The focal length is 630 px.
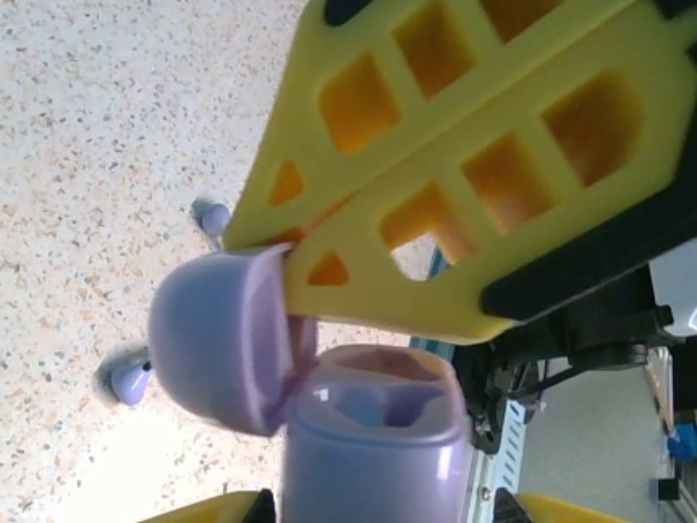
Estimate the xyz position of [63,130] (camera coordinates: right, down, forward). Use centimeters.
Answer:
(-11.9, -5.4, 27.0)

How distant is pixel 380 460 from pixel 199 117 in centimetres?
29.4

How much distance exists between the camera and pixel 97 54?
292 millimetres

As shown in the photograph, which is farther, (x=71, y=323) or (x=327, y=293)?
(x=71, y=323)

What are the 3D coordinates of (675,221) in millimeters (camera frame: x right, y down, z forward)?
(35, -4, 67)

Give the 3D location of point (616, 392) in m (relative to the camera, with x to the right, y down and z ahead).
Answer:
(0.328, 0.160, 0.746)

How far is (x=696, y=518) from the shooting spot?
82.0 centimetres

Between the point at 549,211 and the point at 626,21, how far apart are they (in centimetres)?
2.2

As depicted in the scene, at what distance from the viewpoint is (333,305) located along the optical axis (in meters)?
0.08

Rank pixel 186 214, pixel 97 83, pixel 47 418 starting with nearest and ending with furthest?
pixel 47 418, pixel 97 83, pixel 186 214

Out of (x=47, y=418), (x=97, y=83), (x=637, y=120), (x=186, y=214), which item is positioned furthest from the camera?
(x=186, y=214)

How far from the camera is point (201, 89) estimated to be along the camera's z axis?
335mm

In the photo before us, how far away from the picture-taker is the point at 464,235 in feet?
0.26

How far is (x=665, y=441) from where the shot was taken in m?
0.86

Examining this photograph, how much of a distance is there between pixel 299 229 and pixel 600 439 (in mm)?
679

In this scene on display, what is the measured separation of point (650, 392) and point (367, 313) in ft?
2.96

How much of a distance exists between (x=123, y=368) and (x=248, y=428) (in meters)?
0.21

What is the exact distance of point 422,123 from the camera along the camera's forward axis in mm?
78

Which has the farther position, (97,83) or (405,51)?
(97,83)

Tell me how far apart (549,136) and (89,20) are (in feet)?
0.91

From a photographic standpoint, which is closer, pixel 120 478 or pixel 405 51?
pixel 405 51

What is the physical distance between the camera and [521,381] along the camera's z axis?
0.53m

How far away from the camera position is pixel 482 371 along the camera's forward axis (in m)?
0.47
